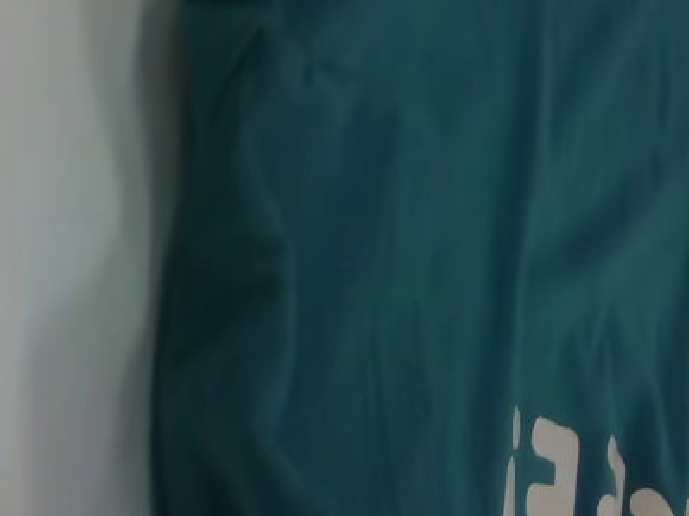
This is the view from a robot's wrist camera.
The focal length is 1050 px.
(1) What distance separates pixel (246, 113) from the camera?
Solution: Maybe 21.9 cm.
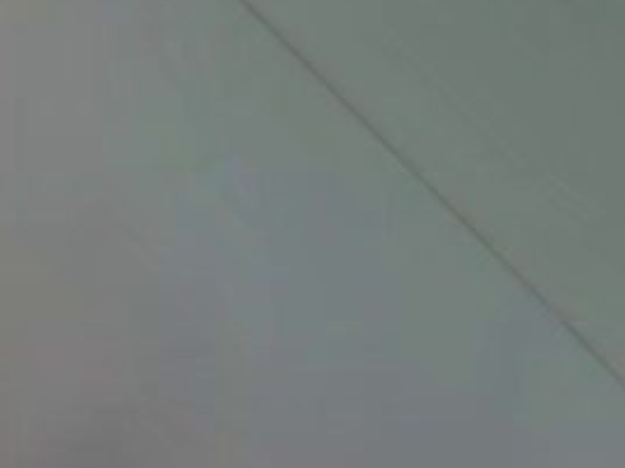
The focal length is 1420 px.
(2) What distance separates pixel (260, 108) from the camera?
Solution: Maybe 30.9 cm.
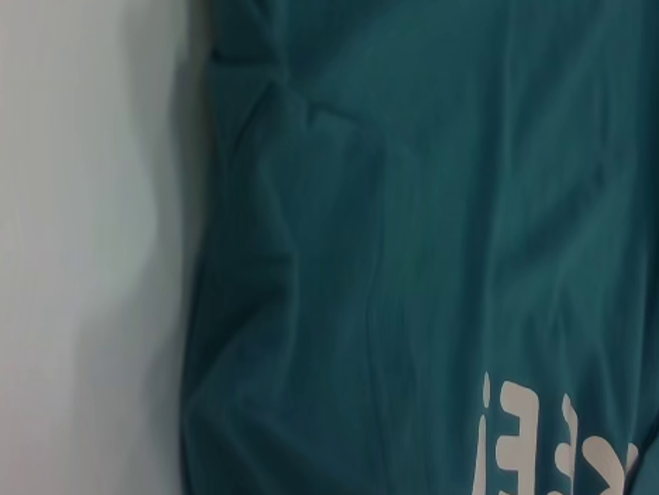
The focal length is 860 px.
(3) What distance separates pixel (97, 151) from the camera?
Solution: Maybe 20.7 cm.
